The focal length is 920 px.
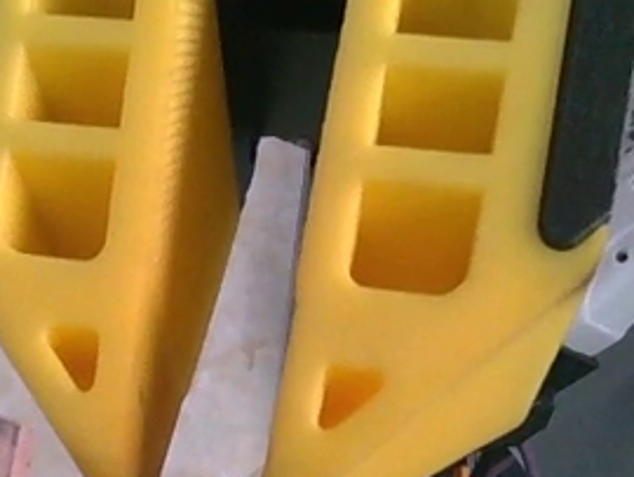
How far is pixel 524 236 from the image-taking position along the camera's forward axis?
8.5 centimetres

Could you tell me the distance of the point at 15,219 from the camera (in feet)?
0.302

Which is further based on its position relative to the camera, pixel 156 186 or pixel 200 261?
pixel 200 261

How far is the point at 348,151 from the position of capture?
87mm

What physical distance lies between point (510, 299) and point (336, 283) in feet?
0.051

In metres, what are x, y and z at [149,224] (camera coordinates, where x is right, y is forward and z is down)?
(-0.016, 0.090, -0.001)

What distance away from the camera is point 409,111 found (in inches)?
3.59

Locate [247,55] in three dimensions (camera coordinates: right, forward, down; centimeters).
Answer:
(-1.0, 13.0, -2.5)

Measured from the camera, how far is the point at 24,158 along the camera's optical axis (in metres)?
0.091

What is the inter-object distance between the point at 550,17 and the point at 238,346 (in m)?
0.462

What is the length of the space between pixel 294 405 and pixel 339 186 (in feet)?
0.068

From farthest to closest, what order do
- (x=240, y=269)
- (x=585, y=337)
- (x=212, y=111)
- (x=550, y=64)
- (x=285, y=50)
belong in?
(x=240, y=269) > (x=585, y=337) > (x=285, y=50) > (x=212, y=111) > (x=550, y=64)

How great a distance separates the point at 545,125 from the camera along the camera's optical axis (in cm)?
8.7

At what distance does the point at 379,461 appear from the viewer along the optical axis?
8.7 cm

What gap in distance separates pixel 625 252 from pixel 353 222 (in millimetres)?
351

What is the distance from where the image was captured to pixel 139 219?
8.9 cm

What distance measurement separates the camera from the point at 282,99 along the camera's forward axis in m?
0.139

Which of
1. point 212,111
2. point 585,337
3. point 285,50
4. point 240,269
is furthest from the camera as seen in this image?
point 240,269

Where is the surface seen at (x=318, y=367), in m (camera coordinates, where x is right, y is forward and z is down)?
(0.000, 0.085, 0.012)

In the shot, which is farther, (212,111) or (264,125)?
(264,125)

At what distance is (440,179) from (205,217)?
0.112ft
